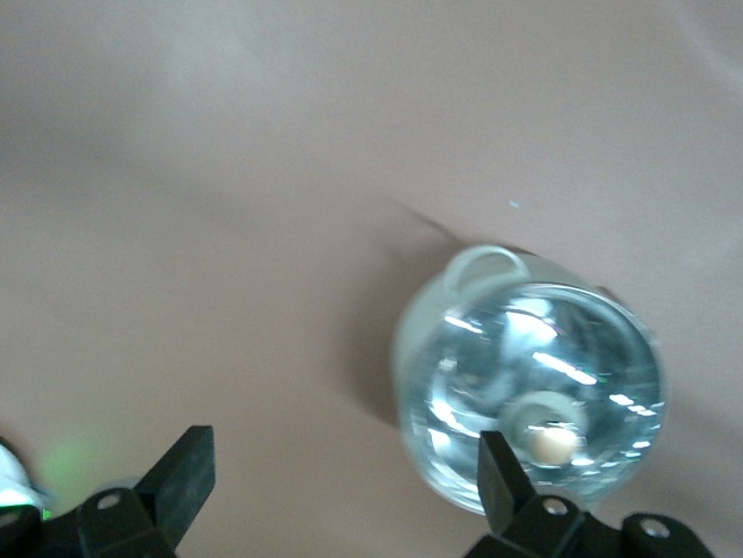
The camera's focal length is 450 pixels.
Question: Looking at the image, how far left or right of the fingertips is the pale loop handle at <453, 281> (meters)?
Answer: 0.087 m right

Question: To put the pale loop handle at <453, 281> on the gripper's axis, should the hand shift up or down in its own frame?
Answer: up

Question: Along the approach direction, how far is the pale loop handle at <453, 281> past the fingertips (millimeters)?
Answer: 287 mm

